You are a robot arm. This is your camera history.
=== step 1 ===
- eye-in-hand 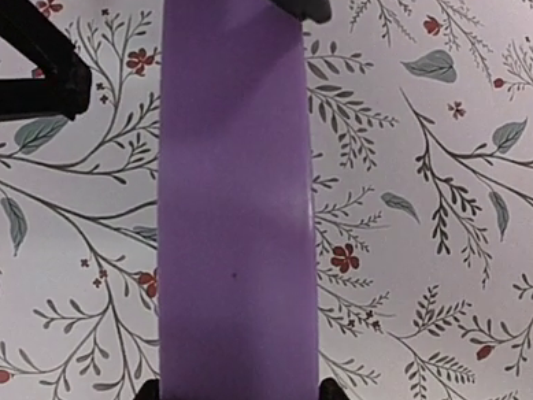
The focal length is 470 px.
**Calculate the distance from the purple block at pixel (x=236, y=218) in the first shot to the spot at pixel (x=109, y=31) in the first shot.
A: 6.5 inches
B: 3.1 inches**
A

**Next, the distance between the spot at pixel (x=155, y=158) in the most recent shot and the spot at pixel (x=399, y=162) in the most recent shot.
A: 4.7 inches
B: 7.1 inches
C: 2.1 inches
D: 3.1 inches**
A

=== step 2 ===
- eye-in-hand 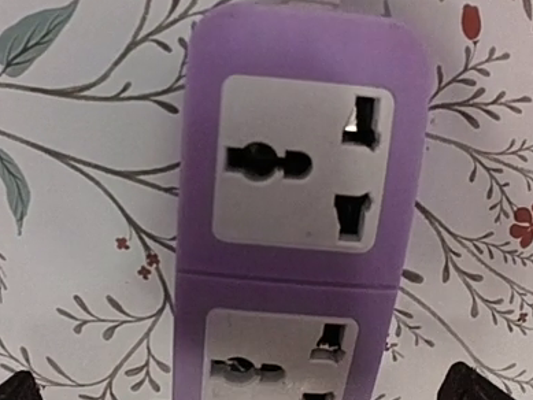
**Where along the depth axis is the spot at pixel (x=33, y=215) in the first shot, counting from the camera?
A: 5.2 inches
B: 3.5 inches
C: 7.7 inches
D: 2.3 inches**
C

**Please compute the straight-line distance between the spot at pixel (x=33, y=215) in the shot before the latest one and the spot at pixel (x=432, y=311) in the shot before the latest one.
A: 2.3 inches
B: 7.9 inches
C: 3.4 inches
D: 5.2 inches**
B

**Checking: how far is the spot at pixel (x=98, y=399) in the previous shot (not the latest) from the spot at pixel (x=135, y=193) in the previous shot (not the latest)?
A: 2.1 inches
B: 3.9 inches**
B

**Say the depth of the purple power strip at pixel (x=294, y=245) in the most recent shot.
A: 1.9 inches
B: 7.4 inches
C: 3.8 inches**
C

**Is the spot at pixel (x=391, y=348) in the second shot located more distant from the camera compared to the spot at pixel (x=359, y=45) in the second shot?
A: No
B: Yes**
B

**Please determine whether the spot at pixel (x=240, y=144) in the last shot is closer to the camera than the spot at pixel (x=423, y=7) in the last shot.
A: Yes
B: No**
A

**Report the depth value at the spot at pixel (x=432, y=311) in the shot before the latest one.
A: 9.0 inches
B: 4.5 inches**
A

